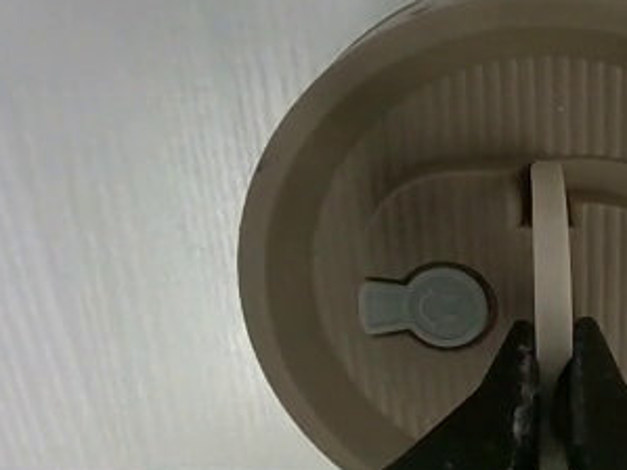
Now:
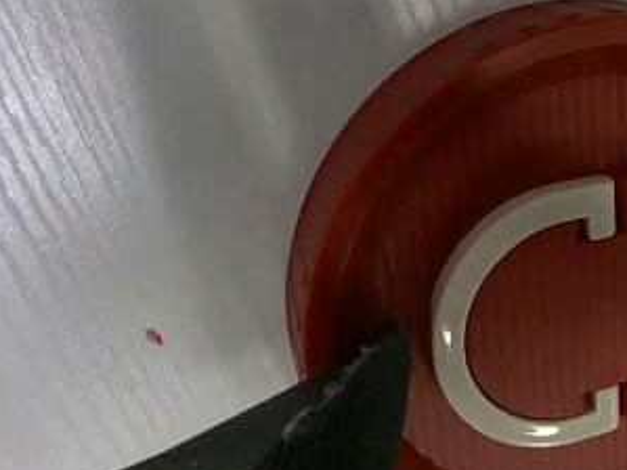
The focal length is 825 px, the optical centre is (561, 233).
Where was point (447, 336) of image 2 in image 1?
out of view
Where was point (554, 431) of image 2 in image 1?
out of view
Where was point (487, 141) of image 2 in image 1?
out of view
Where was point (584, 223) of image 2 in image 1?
out of view
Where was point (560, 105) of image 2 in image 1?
out of view
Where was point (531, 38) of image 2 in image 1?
out of view
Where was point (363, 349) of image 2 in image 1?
on the gripper
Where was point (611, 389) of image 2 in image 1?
out of view
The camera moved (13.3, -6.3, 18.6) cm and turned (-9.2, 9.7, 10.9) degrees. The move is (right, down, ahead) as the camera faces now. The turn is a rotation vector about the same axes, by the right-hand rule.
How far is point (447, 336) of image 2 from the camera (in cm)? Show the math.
Same point in image 1: out of view, so can't triangulate
Depth ~ 14.9 cm
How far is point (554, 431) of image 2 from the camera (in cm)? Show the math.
Same point in image 1: out of view, so can't triangulate
Depth ~ 16.5 cm
